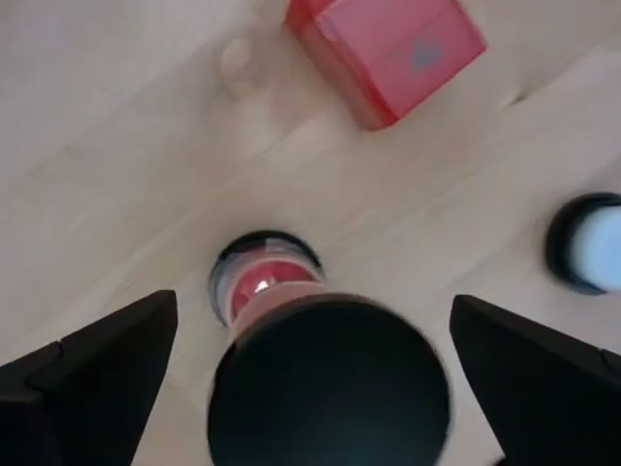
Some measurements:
In camera coordinates, pixel (551,347) has a depth of 7.7 cm.
Seen from the camera, pixel (30,344) lies at a depth of 15.6 cm.
In the depth comparison of pixel (554,193) and pixel (3,127), the closer one is pixel (3,127).
The camera's distance to pixel (480,355) comes out to 9.6 cm.
The camera sees pixel (110,48) at a depth of 14.7 cm.
Along the camera's viewing axis, pixel (273,434) is 7.1 cm out.
